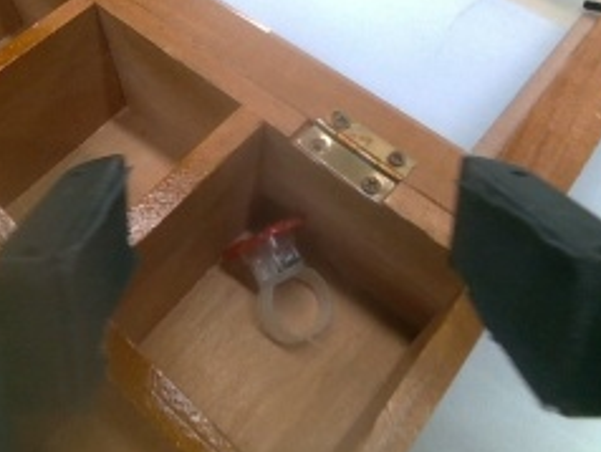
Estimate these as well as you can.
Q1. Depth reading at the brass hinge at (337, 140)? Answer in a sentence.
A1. Along the camera's viewing axis, the brass hinge at (337, 140) is 12.9 cm out.

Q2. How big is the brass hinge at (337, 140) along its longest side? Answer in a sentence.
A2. The true length of the brass hinge at (337, 140), not its pixel size, is 2.5 cm.

